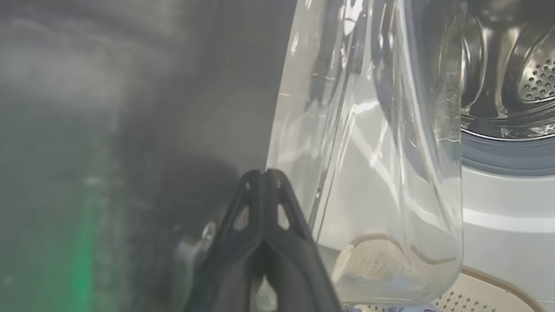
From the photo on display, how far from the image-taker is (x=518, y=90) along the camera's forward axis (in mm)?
464

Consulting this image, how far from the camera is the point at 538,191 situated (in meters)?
0.498

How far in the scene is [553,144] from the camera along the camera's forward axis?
0.469m

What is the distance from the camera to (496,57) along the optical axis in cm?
45.8

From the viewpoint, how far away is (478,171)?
515 mm

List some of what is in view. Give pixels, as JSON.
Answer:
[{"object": "door", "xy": [55, 76]}]

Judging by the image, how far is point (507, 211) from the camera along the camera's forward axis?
0.526m
